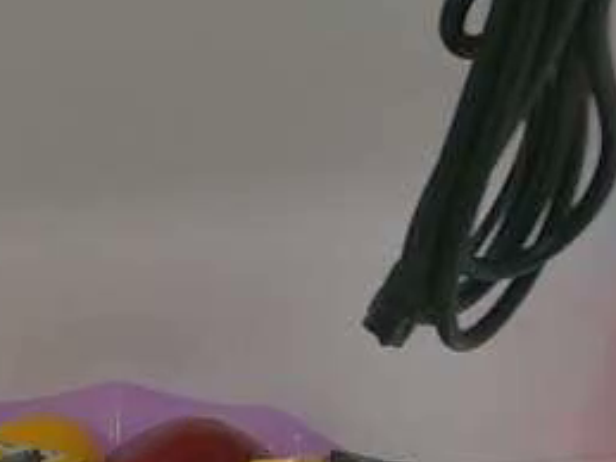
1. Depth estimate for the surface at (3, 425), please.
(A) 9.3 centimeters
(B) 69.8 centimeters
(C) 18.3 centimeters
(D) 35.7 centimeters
(D) 35.7 centimeters
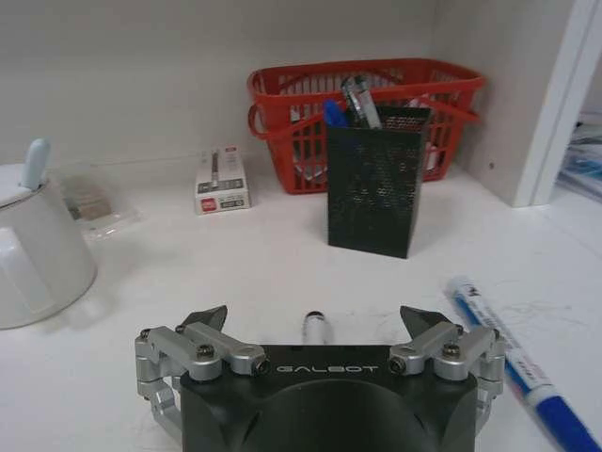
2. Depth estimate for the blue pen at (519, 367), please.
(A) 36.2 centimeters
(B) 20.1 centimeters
(B) 20.1 centimeters
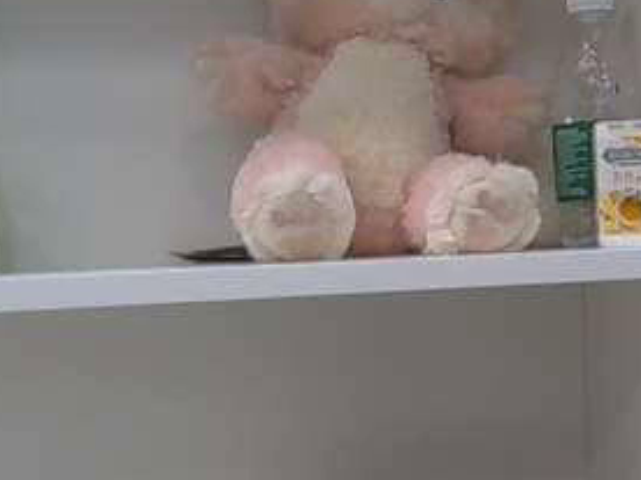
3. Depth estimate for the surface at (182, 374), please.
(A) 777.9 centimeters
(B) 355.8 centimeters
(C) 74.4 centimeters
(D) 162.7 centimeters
(C) 74.4 centimeters
